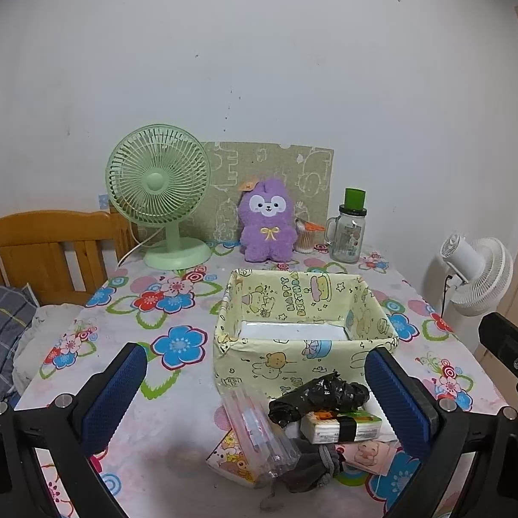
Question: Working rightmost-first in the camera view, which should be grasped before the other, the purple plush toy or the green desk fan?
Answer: The purple plush toy.

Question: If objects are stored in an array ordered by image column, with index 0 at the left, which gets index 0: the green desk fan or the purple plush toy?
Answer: The green desk fan.

